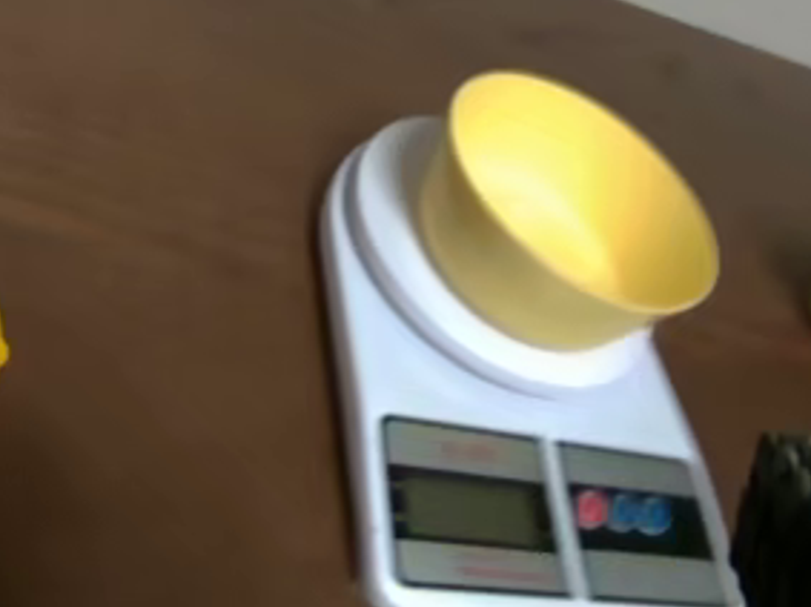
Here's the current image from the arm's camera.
> What distance is the pale yellow bowl located at [563, 219] from the camera at?
approx. 40.2 centimetres
> Measure the white scale located at [537, 505] to the pale yellow bowl located at [563, 219], straight line.
approx. 12.9 centimetres
> What's the pale yellow bowl located at [563, 219]'s width?
approx. 10.7 centimetres
> How far is the white scale from me, looking through this camera?
approx. 31.9 centimetres
